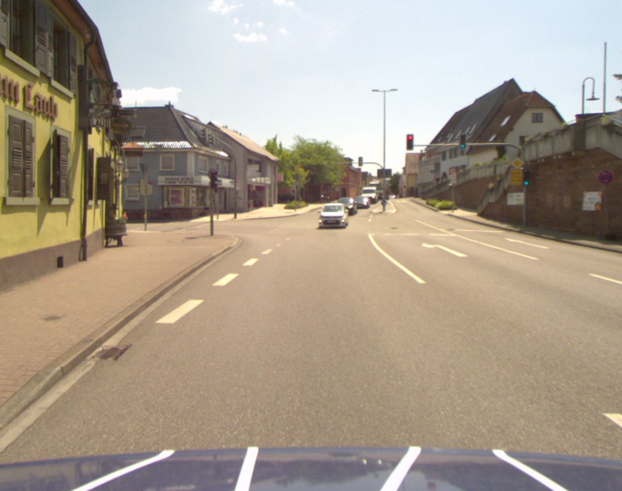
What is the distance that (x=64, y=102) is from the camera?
390 inches

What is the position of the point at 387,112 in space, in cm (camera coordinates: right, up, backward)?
(719, 1332, -4794)

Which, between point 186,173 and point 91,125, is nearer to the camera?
point 91,125

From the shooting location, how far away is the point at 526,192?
33003 mm

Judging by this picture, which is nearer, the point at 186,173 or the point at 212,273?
the point at 212,273

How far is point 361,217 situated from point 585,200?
18770mm

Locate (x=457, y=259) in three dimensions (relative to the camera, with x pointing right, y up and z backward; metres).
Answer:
(4.12, -0.37, -14.65)

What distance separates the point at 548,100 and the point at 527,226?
115 feet

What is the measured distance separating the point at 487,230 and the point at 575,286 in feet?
65.6

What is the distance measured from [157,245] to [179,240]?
7.35ft

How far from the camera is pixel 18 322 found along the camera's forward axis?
6.11 m

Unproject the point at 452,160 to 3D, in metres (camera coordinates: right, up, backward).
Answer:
(21.51, 13.65, -77.59)

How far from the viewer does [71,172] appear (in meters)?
10.5

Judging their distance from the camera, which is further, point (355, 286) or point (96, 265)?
point (96, 265)

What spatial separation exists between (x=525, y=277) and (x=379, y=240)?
10487 mm

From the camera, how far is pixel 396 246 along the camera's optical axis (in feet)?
61.8

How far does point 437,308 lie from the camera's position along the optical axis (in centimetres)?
798

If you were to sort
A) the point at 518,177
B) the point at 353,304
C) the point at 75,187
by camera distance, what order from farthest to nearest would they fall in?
the point at 518,177, the point at 75,187, the point at 353,304

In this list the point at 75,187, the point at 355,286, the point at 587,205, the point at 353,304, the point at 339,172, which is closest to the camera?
the point at 353,304

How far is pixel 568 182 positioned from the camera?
26656mm

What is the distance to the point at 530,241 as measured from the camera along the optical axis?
23460 mm

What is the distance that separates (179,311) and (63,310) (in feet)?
5.64

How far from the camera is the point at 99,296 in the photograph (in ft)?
26.6
